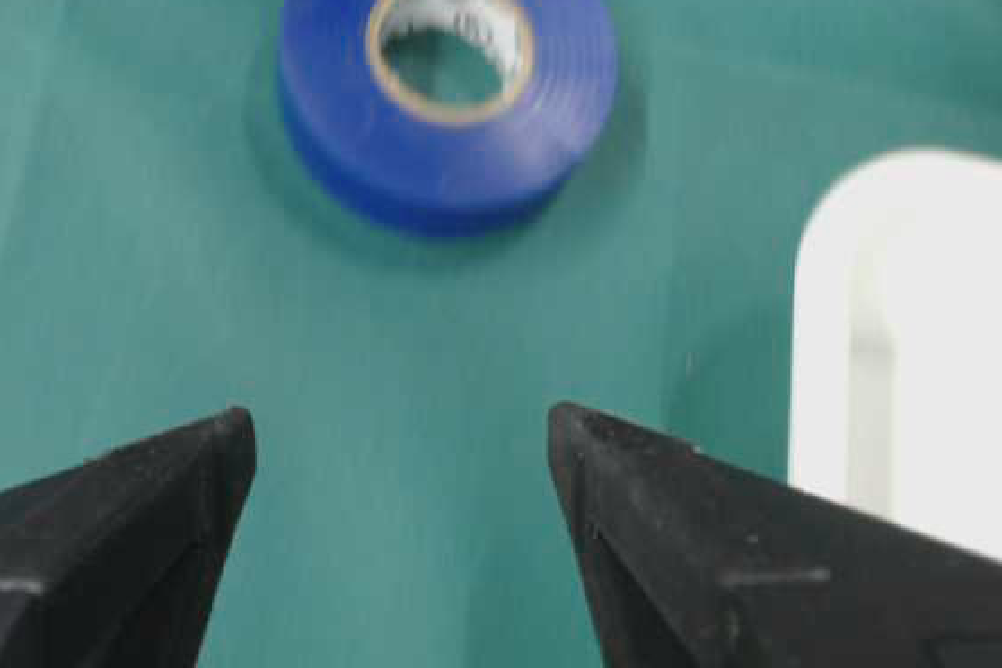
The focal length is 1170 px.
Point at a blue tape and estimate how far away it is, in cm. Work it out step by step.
Location: (424, 175)
Edges: (281, 93), (613, 93)
Apparent span = 613 - 281 = 332 px
True span ≈ 7.3 cm
Depth = focal length · true span / apparent span = 1170 · 7.3 / 332 = 25.7 cm
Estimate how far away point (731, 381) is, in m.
0.262
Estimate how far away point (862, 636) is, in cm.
8.1
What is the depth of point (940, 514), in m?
0.260
